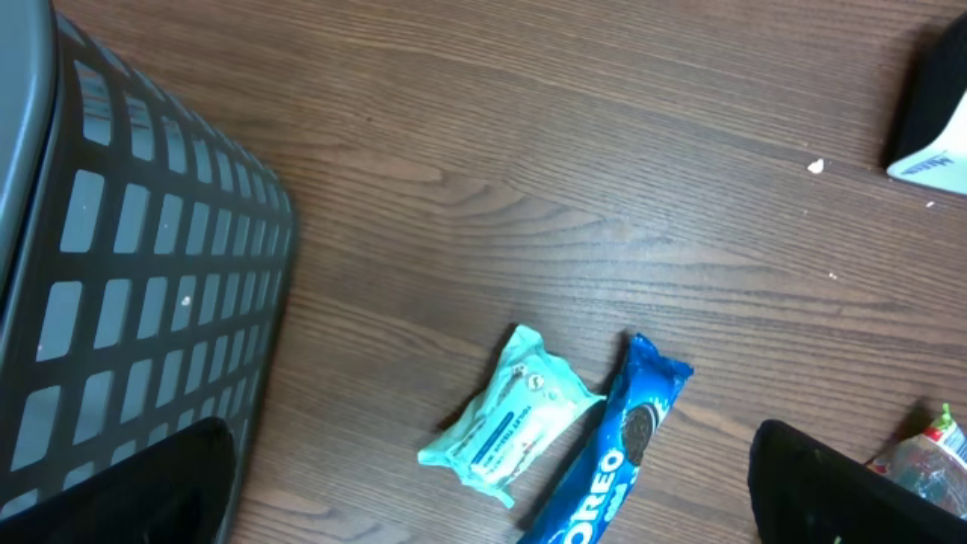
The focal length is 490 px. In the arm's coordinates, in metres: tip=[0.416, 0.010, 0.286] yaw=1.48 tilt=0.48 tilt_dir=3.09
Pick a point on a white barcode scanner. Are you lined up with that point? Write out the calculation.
White barcode scanner: at (928, 165)
Going straight down, the gripper lands at: (492, 324)
Error right in the image ≈ 0.302 m
Error up in the image ≈ 0.117 m
Image right, in the arm's axes = (cos(yaw), sin(yaw)) = (cos(1.48), sin(1.48)) = (0.091, 0.996)
Image up, in the arm's axes = (-sin(yaw), cos(yaw)) = (-0.996, 0.091)
Move = error right × image right + error up × image up = 0.302 × (0.091, 0.996) + 0.117 × (-0.996, 0.091) = (-0.089, 0.311) m
Target = tip + move = (0.416, 0.010) + (-0.089, 0.311) = (0.327, 0.321) m
Distance to move = √((-0.089)² + 0.311²) = 0.323 m
Lined up (within 0.02 m)? 0.323 ≥ 0.02, so no
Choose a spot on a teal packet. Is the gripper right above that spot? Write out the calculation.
Teal packet: at (535, 399)
Going straight down, the gripper lands at: (492, 324)
Error right in the image ≈ 0.032 m
Error up in the image ≈ -0.052 m
Image right, in the arm's axes = (cos(yaw), sin(yaw)) = (cos(1.48), sin(1.48)) = (0.091, 0.996)
Image up, in the arm's axes = (-sin(yaw), cos(yaw)) = (-0.996, 0.091)
Move = error right × image right + error up × image up = 0.032 × (0.091, 0.996) + (-0.052) × (-0.996, 0.091) = (0.055, 0.027) m
Target = tip + move = (0.416, 0.010) + (0.055, 0.027) = (0.471, 0.037) m
Distance to move = √(0.055² + 0.027²) = 0.061 m
Lined up (within 0.02 m)? 0.061 ≥ 0.02, so no
